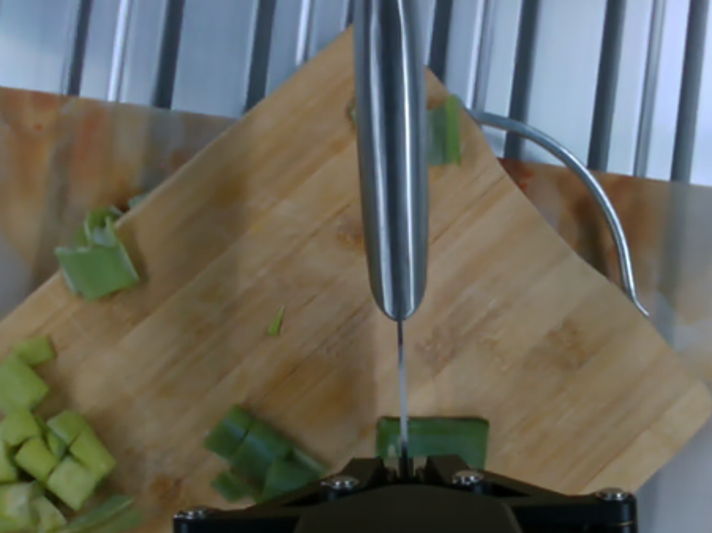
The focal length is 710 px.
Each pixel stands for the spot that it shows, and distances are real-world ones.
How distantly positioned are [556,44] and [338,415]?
198 millimetres

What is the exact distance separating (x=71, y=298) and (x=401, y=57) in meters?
0.211

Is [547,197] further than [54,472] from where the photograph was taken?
Yes

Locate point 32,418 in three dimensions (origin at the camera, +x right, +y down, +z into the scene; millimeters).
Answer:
(-131, 62, 300)

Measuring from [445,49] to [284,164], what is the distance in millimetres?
94

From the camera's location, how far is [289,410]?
0.309m

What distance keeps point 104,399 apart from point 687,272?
268 millimetres

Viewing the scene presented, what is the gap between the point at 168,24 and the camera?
0.330 meters

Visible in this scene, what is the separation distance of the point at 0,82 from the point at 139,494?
0.620ft

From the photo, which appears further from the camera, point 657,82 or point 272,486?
point 657,82

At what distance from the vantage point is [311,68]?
313mm

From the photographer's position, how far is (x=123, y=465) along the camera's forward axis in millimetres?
309

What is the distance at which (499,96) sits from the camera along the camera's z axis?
13.02 inches

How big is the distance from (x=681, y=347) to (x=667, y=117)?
109mm

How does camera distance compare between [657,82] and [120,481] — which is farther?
[657,82]

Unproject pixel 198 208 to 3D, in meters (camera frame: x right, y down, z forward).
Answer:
(-0.067, -0.024, 0.311)

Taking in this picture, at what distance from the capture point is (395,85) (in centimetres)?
15.8

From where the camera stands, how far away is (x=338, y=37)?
0.315 m

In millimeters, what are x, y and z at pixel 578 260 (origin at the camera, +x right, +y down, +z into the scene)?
(100, -3, 314)

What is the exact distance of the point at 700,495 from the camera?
0.324 metres

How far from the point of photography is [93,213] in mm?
317
